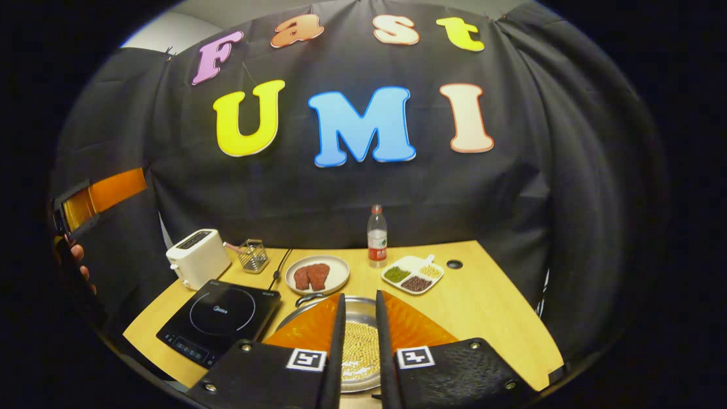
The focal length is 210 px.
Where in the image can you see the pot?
[355, 343]

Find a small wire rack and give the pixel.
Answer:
(254, 255)

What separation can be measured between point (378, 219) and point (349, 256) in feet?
0.783

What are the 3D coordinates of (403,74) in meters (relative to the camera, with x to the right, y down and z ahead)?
(0.145, -0.522, 0.594)

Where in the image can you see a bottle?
[377, 237]

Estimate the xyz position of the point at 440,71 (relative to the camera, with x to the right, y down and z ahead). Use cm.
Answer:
(28.9, -55.5, 57.8)

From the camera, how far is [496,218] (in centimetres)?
70.3

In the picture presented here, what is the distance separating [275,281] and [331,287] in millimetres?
199

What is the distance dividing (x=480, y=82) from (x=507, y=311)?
0.856 metres

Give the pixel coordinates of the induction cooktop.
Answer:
(219, 316)

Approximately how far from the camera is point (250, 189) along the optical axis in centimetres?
72.7

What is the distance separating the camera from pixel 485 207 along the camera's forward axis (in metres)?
0.705

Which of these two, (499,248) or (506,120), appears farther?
(499,248)

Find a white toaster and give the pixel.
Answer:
[197, 257]

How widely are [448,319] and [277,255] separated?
670 mm

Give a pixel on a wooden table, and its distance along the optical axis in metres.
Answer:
[492, 307], 0.400 metres

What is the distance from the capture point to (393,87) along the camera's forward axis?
60.9 cm

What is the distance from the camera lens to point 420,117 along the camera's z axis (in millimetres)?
637

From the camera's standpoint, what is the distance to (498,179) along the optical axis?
2.187 feet

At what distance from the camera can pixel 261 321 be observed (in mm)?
357

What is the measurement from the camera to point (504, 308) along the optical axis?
37.9 cm
